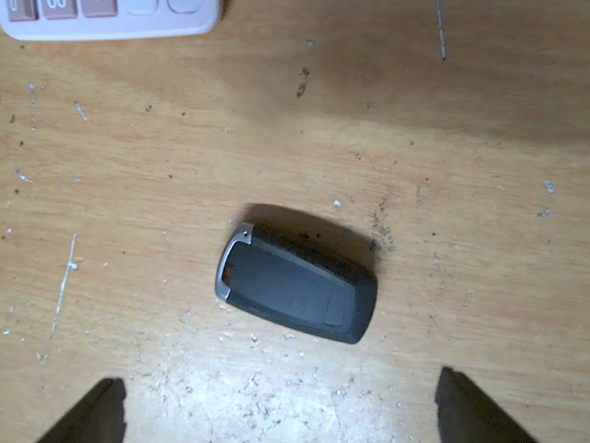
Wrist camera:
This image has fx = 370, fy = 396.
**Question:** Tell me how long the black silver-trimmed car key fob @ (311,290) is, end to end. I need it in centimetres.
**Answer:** 7.3cm.

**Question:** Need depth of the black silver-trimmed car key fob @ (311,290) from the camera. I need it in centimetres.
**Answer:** 16.6cm.

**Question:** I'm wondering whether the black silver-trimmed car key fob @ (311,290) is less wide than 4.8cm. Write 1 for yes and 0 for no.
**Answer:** 1

